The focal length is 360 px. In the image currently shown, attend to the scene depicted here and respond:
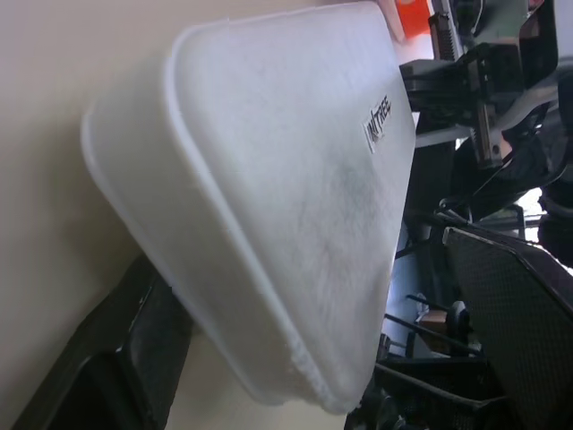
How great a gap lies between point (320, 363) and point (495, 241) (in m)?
0.05

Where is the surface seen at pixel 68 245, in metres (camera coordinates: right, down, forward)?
(-0.046, 0.006, 0.074)

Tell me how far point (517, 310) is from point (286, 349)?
0.05m

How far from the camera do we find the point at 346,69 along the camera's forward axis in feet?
0.35

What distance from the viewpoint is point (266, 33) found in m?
0.07

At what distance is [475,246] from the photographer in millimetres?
86

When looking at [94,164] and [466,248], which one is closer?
[94,164]

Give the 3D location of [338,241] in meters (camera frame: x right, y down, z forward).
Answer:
(0.011, 0.005, 0.078)

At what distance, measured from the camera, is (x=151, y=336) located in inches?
2.48

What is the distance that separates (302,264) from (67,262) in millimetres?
50

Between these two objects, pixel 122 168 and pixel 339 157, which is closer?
pixel 122 168

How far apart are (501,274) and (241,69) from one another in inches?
2.64

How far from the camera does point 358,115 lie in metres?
0.11

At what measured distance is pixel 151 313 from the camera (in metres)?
0.06

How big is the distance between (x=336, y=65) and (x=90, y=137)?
0.229 ft

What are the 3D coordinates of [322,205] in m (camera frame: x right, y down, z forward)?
(0.008, -0.002, 0.075)

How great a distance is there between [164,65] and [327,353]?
5.5 centimetres

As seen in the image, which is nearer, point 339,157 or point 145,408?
point 145,408

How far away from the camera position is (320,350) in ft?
0.21

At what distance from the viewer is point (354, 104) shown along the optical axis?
0.11 meters

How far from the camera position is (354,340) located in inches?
2.88
